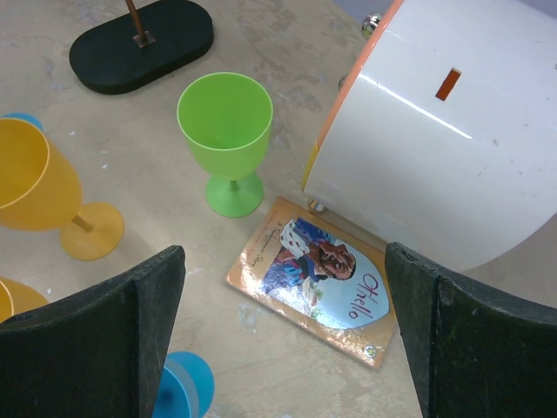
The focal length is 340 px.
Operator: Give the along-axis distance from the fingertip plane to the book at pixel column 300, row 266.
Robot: Approx. 5.0 inches
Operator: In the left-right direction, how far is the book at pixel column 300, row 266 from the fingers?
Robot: 0.8 inches to the right
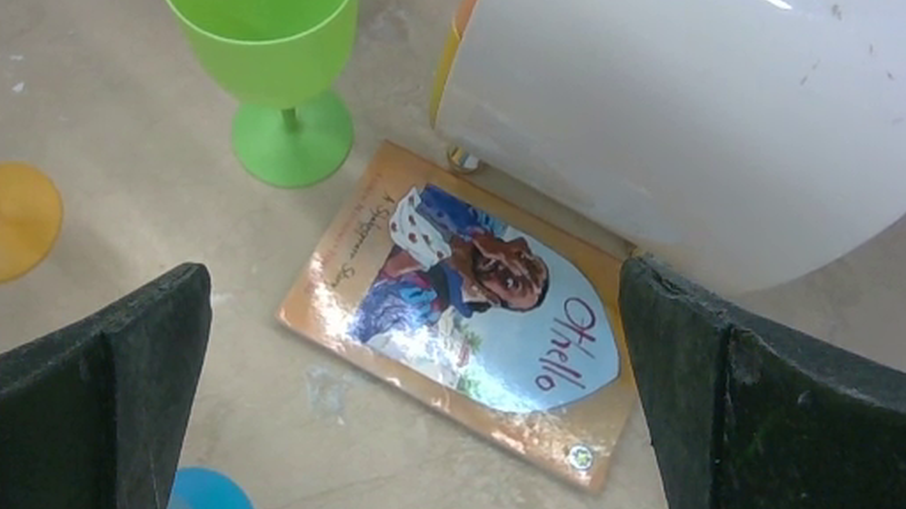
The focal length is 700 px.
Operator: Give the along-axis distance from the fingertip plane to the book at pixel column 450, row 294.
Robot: Approx. 5.0 inches
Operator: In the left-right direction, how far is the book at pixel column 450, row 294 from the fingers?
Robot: 0.9 inches to the right
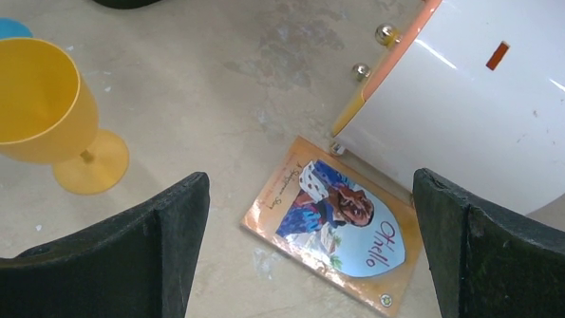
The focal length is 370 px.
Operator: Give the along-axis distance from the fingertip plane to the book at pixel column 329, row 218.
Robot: Approx. 4.6 inches
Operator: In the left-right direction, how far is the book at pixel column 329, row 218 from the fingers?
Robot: 1.0 inches to the right
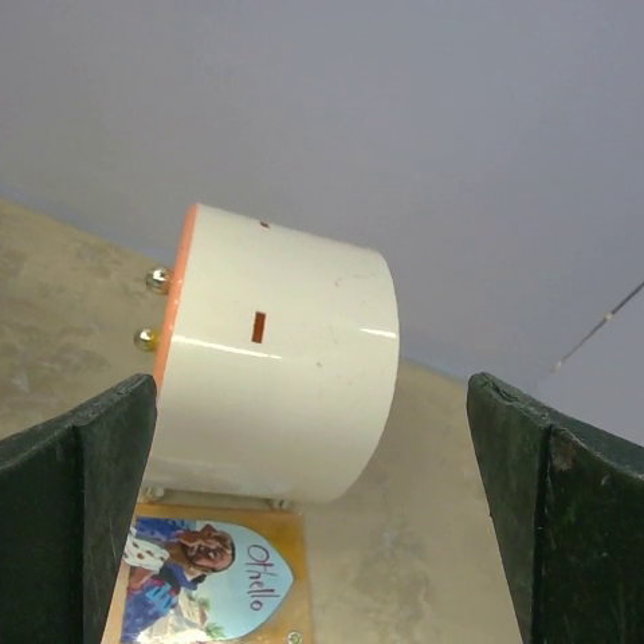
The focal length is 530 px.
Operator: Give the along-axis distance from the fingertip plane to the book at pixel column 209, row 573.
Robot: Approx. 1.7 inches
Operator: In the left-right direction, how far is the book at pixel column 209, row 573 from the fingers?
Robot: 3.6 inches to the left
